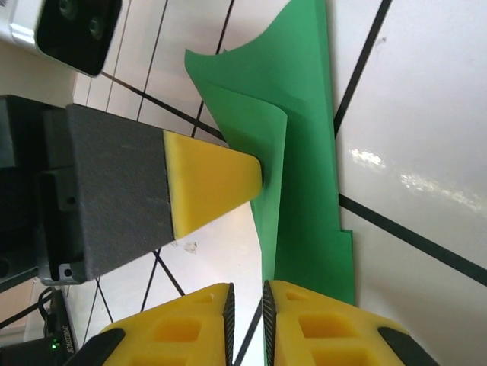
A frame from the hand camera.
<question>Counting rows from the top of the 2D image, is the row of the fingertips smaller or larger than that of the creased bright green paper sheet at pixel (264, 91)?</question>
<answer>larger</answer>
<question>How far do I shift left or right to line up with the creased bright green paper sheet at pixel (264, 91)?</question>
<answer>8 millimeters right</answer>
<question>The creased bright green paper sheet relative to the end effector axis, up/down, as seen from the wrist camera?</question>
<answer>49 millimeters up</answer>
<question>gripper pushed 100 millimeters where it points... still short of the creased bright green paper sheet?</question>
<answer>no</answer>
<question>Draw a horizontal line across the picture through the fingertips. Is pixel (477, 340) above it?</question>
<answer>no</answer>
